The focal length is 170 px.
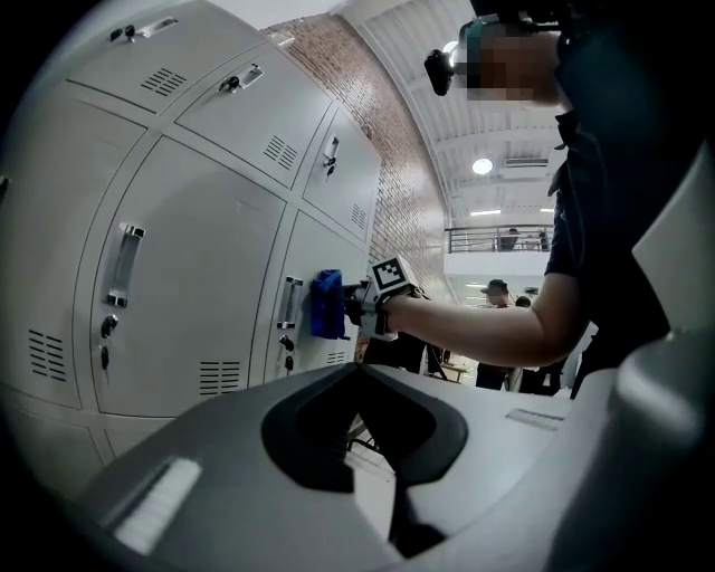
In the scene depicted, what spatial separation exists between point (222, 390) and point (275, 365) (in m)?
0.11

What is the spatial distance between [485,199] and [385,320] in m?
5.72

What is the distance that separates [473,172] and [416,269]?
3715 millimetres

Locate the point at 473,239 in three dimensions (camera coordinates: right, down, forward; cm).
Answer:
(335.2, -129.8, 426.2)

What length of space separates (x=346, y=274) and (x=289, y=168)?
0.987 ft

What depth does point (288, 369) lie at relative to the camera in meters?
0.32

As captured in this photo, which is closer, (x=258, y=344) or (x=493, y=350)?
(x=493, y=350)

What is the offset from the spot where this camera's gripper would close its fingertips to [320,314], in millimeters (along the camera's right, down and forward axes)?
(-92, 14, 257)

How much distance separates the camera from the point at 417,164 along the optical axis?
2606 millimetres

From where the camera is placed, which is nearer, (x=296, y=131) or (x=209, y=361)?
(x=209, y=361)

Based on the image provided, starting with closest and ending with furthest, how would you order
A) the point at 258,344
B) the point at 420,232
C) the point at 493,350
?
the point at 493,350 < the point at 258,344 < the point at 420,232

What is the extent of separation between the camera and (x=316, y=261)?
0.38 metres

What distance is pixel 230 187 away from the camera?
8.67 inches

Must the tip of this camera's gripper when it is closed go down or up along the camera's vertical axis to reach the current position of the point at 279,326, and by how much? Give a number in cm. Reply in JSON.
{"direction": "down", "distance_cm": 3.1}

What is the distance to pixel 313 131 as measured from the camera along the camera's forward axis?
0.34 metres

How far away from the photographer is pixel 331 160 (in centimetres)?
37.3

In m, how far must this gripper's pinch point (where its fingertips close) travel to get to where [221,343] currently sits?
0.26

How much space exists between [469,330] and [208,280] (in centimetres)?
42.7

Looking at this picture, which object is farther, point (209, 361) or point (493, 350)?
point (493, 350)

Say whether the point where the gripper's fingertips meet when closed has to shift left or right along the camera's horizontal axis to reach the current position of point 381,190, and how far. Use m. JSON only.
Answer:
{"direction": "right", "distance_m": 0.233}

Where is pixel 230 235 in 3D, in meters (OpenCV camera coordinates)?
(-0.207, -0.080, 0.231)

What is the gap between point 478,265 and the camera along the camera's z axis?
3.94m

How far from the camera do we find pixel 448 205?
4.57m

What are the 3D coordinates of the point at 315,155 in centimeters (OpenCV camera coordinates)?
(-10.7, -32.6, 36.1)

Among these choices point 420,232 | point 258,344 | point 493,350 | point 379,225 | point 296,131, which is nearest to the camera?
point 493,350

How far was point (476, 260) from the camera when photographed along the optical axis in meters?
4.00

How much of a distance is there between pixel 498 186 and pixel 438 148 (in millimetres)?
1941
